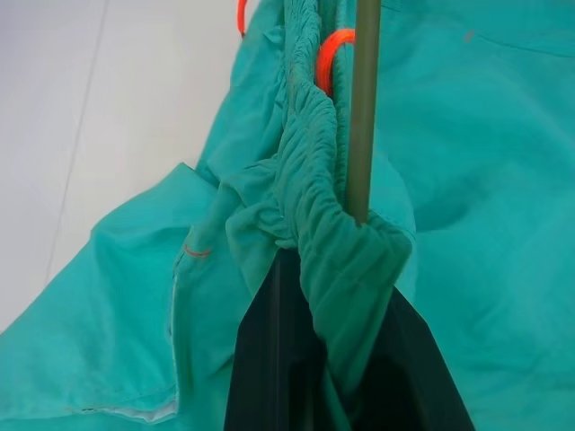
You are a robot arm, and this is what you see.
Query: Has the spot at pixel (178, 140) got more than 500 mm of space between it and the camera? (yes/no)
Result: no
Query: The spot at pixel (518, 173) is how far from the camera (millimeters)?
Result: 168 mm
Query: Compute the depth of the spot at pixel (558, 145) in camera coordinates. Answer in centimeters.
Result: 16.4 cm
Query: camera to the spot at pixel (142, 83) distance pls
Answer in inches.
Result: 10.9 in
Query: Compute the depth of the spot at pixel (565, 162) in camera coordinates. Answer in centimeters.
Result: 16.2 cm
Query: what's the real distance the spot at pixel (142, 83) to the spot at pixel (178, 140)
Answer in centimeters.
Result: 7.6 cm
